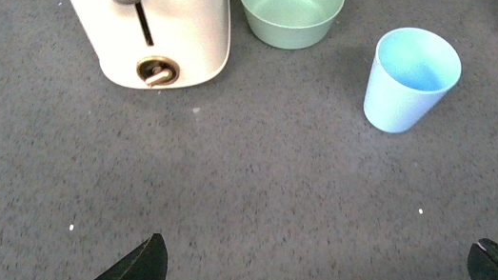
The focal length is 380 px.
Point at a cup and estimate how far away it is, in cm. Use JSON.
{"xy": [417, 65], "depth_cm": 37.2}
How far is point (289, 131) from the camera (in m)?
0.388
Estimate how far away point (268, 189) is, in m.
0.355
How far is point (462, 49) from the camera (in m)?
0.468
